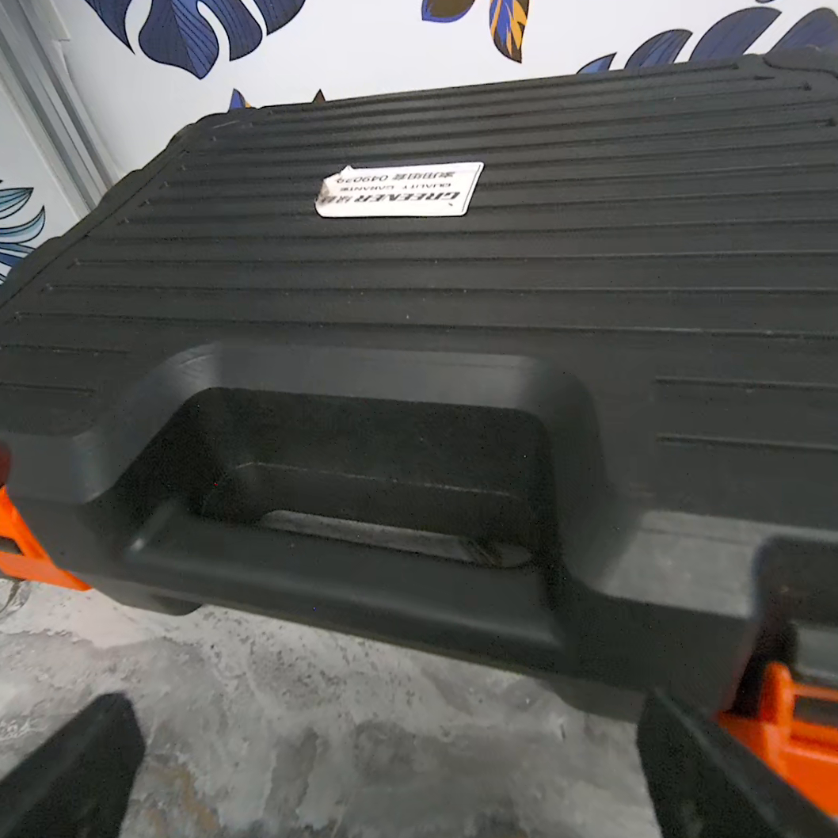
The off-center distance of the ribbed black plastic tool case at pixel <465, 302> from the gripper centerline is two centimetres right.
In the pointing direction, the distance still to close between the jaws and the white label at pixel <398, 188> is sixteen centimetres.
For the fingertips to be even with the ribbed black plastic tool case at pixel <465, 302>, the arm must advance nine centimetres.
Depth aside, aligning with the white label at pixel <398, 188> needs a move of zero centimetres right and seven centimetres up.
